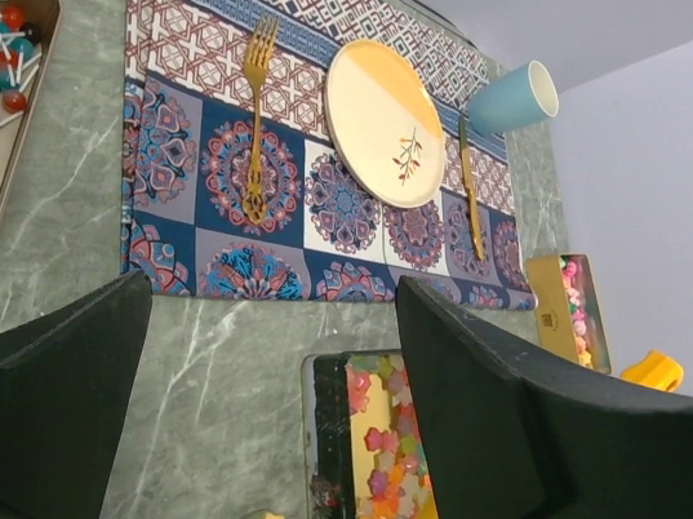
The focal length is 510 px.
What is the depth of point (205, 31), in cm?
46.2
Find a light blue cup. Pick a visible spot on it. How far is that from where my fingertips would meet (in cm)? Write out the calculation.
Where the fingertips would meet: pixel (272, 285), depth: about 14.9 cm
Light blue cup: pixel (514, 100), depth: about 68.6 cm
Forward = object depth - fingertip depth = 68.6 - 14.9 = 53.7 cm
Right of the fingertips: about 30.8 cm
Down from the fingertips: about -18.9 cm
Distance = sqrt(forward^2 + right^2 + down^2) = sqrt(53.7^2 + 30.8^2 + (-18.9)^2) = 64.7 cm
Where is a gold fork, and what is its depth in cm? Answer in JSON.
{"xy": [257, 119], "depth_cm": 47.4}
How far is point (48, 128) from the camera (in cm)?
35.6
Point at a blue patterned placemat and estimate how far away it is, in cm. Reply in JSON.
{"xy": [204, 67], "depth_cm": 45.4}
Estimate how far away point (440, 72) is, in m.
0.72
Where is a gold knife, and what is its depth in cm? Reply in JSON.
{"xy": [469, 190], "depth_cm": 69.8}
